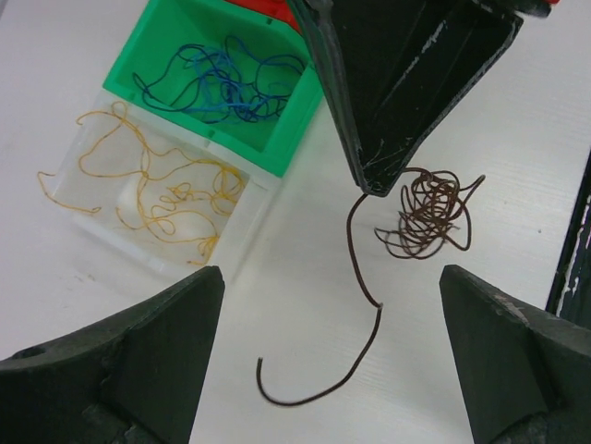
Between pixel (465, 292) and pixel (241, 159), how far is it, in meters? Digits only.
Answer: 0.278
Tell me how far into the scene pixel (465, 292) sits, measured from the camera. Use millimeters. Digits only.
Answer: 114
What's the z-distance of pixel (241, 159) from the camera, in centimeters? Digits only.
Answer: 36.3
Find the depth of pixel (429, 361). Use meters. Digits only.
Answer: 0.353
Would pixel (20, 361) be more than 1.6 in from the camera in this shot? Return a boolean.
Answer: True
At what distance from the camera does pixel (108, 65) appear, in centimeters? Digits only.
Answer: 49.4
